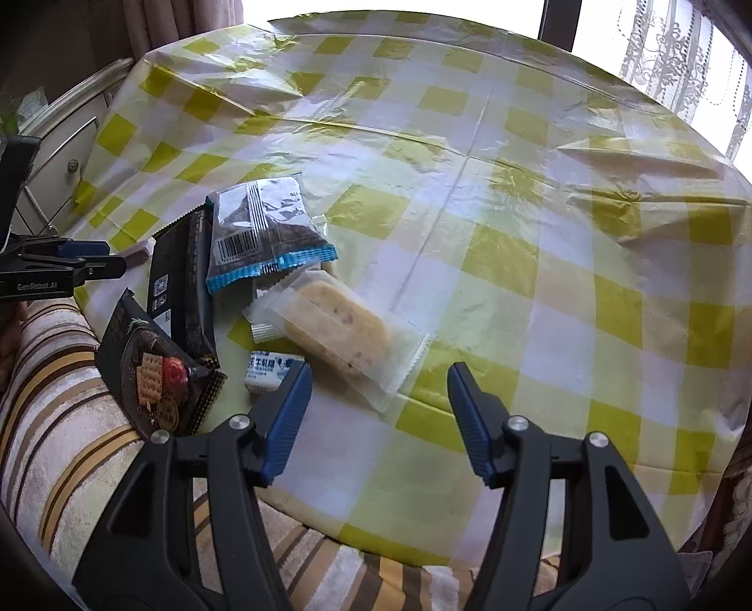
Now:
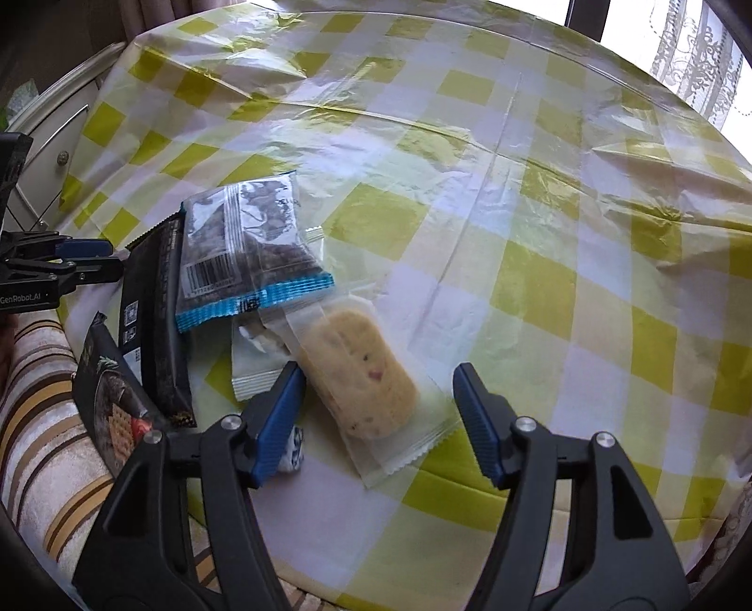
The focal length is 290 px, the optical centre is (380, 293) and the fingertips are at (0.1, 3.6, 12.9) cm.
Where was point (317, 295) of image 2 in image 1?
[322, 260]
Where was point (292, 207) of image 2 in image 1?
[301, 198]
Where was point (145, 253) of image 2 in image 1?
[174, 237]
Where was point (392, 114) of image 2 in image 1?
[379, 127]
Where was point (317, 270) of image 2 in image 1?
[323, 242]
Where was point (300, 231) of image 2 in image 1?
[308, 216]
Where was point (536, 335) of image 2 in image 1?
[502, 295]
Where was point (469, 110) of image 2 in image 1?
[445, 120]
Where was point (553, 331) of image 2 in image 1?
[518, 292]
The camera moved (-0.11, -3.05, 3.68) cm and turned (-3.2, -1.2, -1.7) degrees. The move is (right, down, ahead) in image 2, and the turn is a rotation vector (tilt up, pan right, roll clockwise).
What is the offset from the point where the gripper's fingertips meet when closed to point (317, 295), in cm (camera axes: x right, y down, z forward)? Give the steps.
In image 1: (322, 260)
Lens distortion: small
With the camera's turn undone = (322, 260) rotated by (3.2, 1.2, 1.7) degrees = (329, 242)
Parallax in y = 242 - 295 = -53 px
Pixels from centre = 242 - 293 = -51 px
Depth = (focal length * move down - pixels from centre * move ahead) / parallax = (290 * (-3.05) - (-51) * 3.68) / (-53) = (-884.5 - (-187.68)) / (-53) = -696.82 / (-53) = 13.1 cm
Right of the camera = (x - centre x) * depth / focal length = (317 - 380) * 13.1 / 290 = -2.8 cm
Down from the camera = (y - centre y) * depth / focal length = (295 - 293) * 13.1 / 290 = 0.1 cm
From the fingertips = (right, down, depth) - fingertips = (-2.8, 0.1, 13.1) - (0.1, 3.6, 12.9) = (-2.9, -3.5, 0.2) cm
Would closing now pinch that exact spot? no
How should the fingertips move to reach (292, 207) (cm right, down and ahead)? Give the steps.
In image 1: (301, 198)
Lens distortion: too large to triangulate
Estimated depth ~ 14.6 cm
Right of the camera ~ -4.7 cm
Down from the camera ~ -4.6 cm
From the fingertips = (right, down, depth) - fingertips = (-4.7, -4.6, 14.6) - (0.1, 3.6, 12.9) = (-4.8, -8.2, 1.7) cm
Would closing now pinch that exact spot? no
